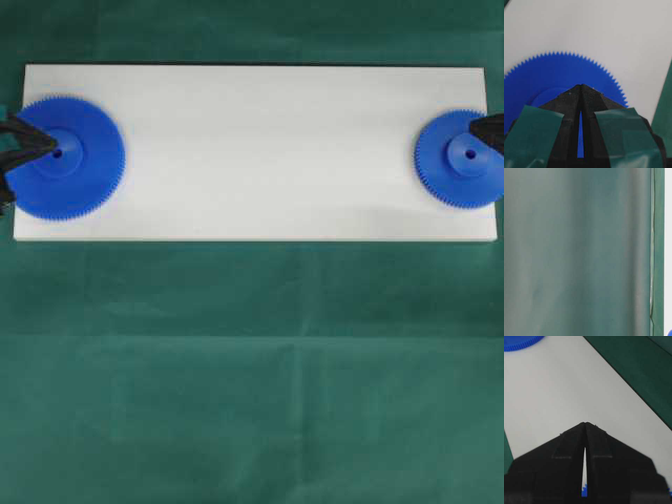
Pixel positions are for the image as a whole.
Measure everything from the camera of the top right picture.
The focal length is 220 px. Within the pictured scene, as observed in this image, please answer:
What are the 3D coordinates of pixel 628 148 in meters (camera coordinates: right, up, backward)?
(0.012, -0.019, -0.067)

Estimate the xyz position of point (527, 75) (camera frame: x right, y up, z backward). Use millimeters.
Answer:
(-66, 9, -239)

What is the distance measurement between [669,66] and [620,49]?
0.211ft

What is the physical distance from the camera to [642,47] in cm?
27.4

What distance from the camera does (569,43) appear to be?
0.265 meters

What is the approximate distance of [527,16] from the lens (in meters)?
0.267

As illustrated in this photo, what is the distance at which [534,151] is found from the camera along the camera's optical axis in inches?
2.52

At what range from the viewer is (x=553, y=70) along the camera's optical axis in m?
0.243

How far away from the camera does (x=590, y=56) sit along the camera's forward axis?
0.263 m

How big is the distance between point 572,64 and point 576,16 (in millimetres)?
68

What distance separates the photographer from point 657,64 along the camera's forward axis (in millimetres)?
271

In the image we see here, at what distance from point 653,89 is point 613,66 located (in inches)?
2.06

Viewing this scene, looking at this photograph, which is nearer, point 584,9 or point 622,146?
point 622,146

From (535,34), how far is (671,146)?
0.664ft

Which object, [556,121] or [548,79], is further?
[548,79]

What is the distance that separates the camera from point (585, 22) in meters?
0.276

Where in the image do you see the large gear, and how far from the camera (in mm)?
(550,75), 242 mm
